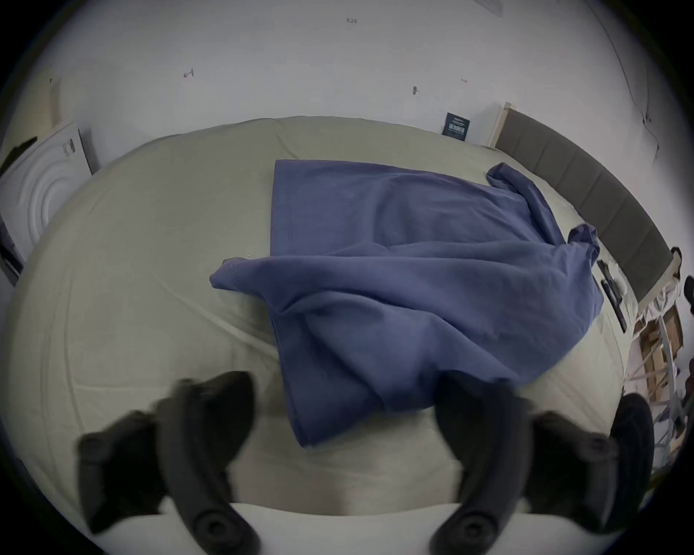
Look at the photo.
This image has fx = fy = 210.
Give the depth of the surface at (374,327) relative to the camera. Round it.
It's 4 inches away.

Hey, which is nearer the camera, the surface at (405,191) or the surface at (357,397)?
I'd say the surface at (357,397).

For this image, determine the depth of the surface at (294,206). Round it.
Estimated at 8 inches.

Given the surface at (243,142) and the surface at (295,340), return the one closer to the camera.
The surface at (295,340) is the nearer one.

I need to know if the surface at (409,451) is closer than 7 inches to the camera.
yes

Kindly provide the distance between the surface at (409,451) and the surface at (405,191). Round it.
roughly 11 inches

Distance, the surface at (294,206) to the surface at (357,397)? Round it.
7 inches

